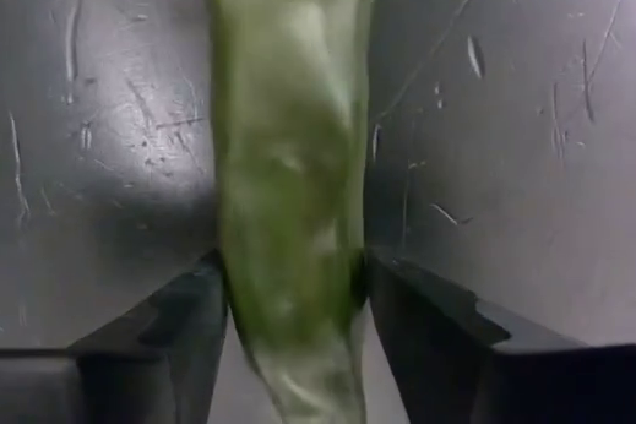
To aim the arm at the green pepper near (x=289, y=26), jog it 0.6 centimetres left and 6.1 centimetres up.
